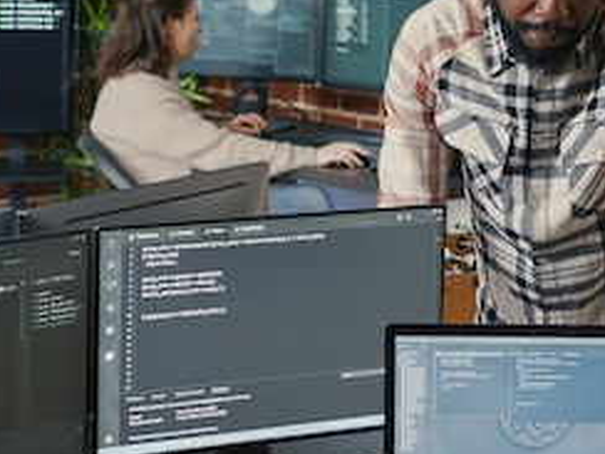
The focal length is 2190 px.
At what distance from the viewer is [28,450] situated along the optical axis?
2.84 m

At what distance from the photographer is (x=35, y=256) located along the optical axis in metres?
2.81

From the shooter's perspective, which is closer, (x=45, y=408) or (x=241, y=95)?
(x=45, y=408)

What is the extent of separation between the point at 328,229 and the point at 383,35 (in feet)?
10.3

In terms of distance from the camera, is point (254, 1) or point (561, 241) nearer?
point (561, 241)

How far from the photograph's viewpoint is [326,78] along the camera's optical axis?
639 centimetres

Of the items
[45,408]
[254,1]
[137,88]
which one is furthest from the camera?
[254,1]

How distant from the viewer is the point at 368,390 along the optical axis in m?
3.15

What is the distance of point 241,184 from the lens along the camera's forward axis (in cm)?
342

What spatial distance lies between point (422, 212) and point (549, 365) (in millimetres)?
315

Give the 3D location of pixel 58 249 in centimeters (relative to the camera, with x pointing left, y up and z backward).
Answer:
(32, -3, -284)

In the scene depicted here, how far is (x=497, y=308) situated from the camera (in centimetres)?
358

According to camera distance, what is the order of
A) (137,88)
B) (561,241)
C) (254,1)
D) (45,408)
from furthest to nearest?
(254,1) > (137,88) > (561,241) > (45,408)

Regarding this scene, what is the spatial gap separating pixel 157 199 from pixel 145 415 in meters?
0.43

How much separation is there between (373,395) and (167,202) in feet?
1.46

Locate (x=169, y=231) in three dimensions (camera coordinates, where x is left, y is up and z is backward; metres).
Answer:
(0.18, -0.01, -2.94)

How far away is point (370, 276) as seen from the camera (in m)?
3.12

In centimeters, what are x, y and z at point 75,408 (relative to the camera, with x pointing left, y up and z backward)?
(30, -24, -290)

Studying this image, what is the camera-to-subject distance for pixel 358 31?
6244mm

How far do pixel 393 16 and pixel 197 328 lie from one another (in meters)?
3.24

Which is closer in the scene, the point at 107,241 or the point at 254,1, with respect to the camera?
the point at 107,241

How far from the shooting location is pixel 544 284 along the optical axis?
3487mm

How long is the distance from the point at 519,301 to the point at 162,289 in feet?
2.61
